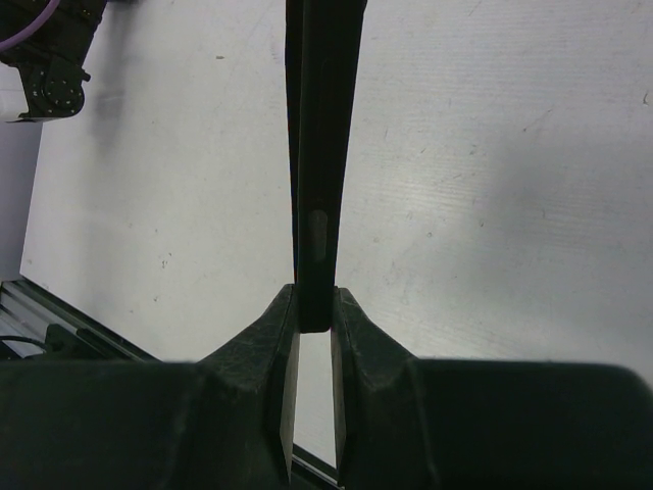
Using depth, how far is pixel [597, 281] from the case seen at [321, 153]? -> 8.7 inches.
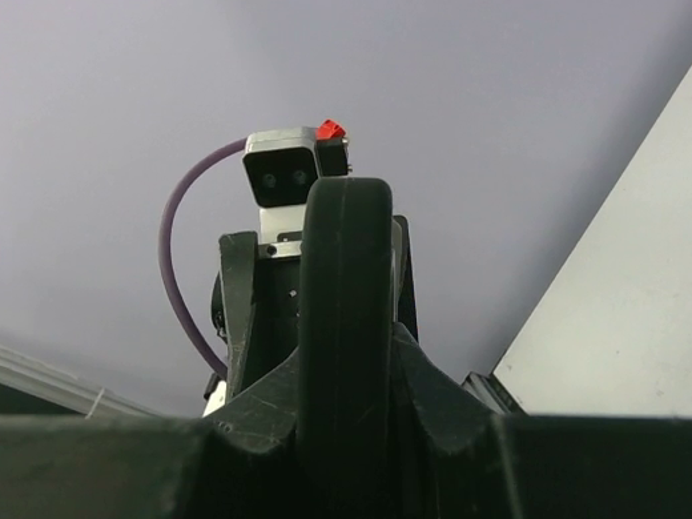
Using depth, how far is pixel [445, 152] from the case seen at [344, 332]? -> 29.3 inches.
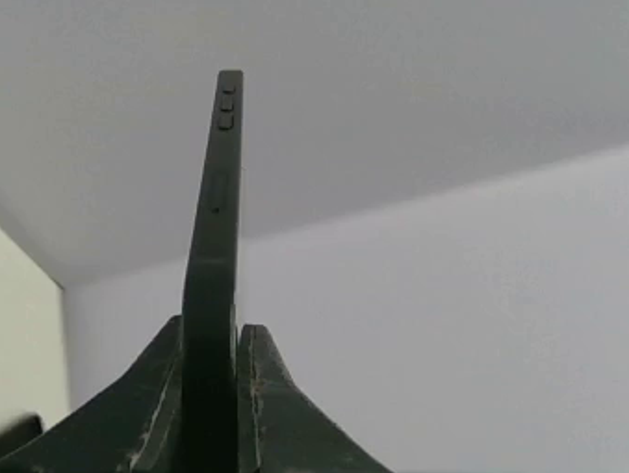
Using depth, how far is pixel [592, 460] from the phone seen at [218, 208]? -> 33.7 inches.
